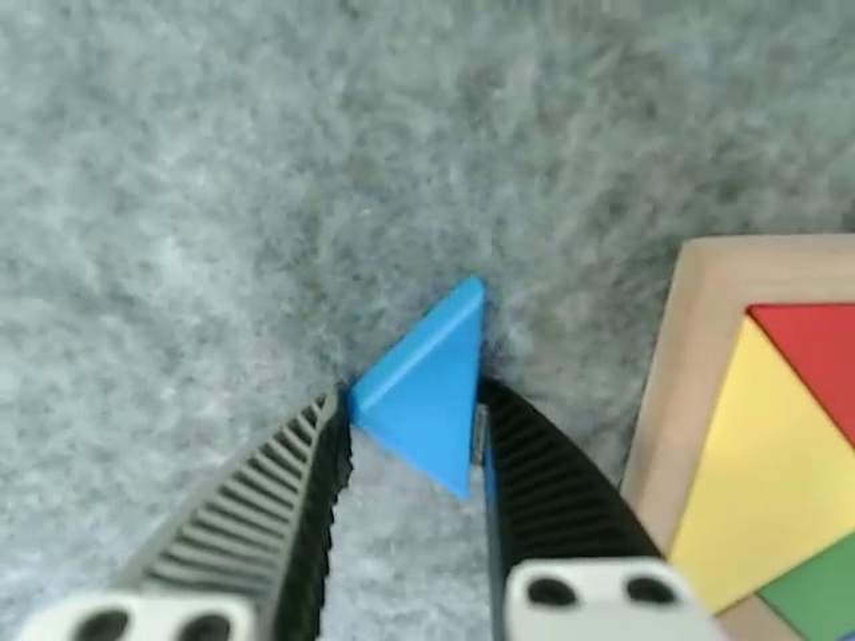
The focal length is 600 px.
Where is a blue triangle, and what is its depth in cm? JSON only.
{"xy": [424, 378], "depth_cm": 10.9}
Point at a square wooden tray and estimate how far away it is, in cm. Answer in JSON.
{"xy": [664, 373], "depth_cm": 11.5}
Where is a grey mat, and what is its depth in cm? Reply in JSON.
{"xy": [201, 162], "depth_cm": 9.6}
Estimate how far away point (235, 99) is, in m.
0.091
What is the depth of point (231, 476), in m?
0.097
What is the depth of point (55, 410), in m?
0.121
